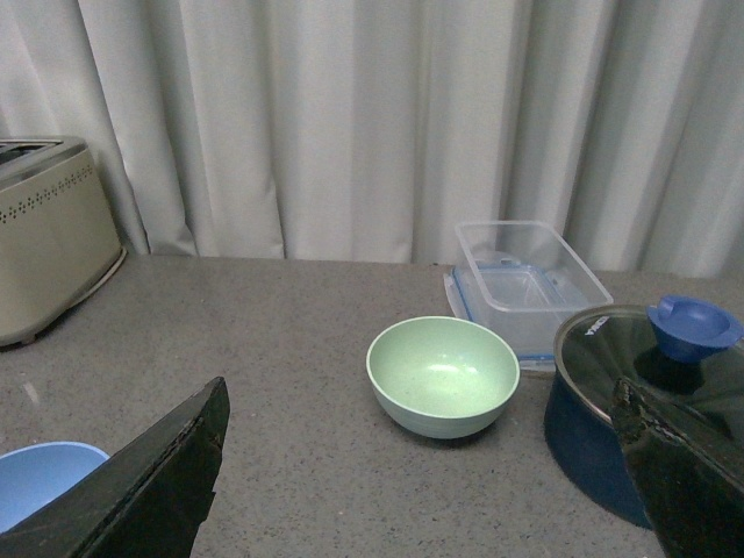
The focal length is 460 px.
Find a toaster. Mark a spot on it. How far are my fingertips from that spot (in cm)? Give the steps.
Where the fingertips would meet: at (408, 388), depth ≈ 10.0 cm
Toaster: at (61, 247), depth ≈ 57.0 cm
Forward = object depth − fingertip depth = 57.0 − 10.0 = 47.0 cm
Right of the fingertips ≈ -39.5 cm
Down from the fingertips ≈ -7.0 cm
Straight-line distance = √(forward² + right² + down²) = √(47.0² + (-39.5)² + (-7.0)²) = 61.8 cm
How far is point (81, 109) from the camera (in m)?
0.609
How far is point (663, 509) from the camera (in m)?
0.084
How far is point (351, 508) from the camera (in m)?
0.354
